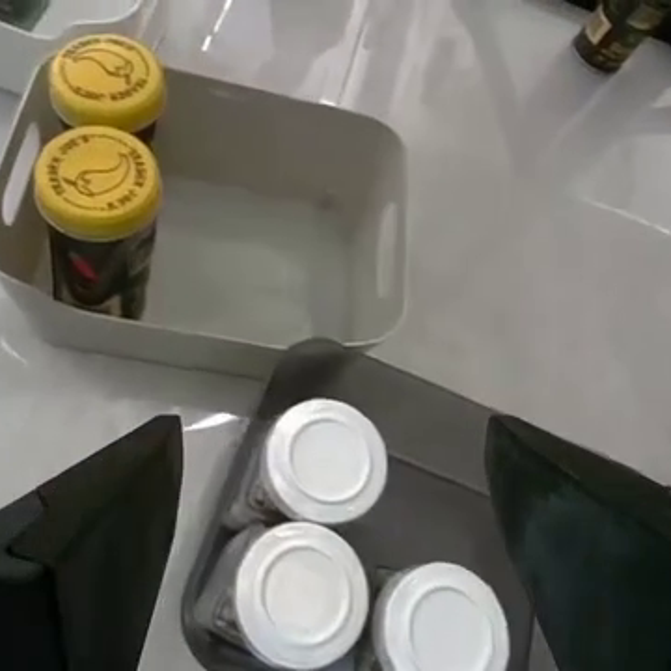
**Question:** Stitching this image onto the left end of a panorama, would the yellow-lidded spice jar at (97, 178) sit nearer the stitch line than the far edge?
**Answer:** no

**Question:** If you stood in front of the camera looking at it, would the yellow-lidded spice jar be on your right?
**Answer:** yes

